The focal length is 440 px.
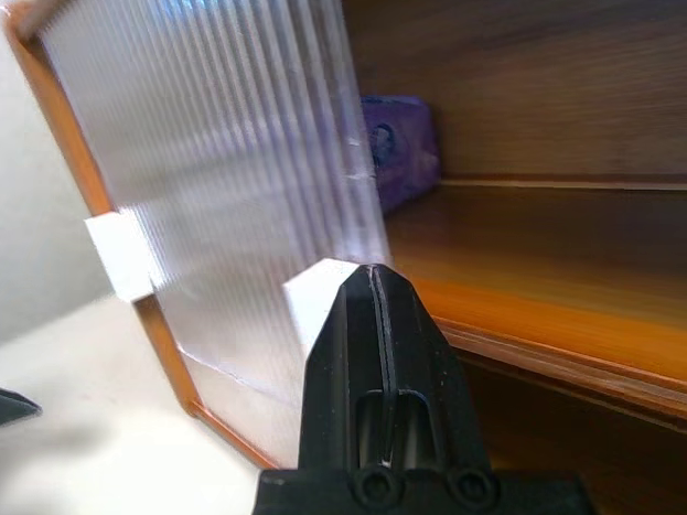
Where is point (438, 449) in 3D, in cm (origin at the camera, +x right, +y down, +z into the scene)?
(1.4, 2.9, 6.5)

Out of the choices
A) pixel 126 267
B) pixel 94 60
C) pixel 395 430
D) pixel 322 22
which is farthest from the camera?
pixel 126 267

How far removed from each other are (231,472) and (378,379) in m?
0.282

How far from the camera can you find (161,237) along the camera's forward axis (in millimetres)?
223

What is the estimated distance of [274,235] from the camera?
14.9cm

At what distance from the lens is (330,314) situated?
0.089m

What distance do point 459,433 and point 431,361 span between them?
0.013m

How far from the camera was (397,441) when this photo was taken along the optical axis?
72 mm

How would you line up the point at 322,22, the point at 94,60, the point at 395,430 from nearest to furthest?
the point at 395,430 → the point at 322,22 → the point at 94,60

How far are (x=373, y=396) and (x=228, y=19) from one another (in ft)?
0.380

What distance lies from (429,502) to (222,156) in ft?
0.437

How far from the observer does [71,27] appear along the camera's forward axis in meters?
0.188

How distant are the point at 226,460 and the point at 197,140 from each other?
24.8 centimetres

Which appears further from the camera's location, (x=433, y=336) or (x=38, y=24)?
(x=38, y=24)

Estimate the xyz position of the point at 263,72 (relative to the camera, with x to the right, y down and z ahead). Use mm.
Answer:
(-24, -54, 126)

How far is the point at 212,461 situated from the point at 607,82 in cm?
40.5

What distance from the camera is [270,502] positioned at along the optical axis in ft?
0.192

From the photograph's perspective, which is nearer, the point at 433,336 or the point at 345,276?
the point at 433,336

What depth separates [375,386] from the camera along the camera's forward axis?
7.2 centimetres

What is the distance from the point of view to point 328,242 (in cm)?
13.0

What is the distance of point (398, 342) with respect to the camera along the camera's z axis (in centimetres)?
7.9

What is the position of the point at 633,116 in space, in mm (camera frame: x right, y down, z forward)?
(214, -104, 320)

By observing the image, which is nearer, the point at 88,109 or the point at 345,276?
the point at 345,276
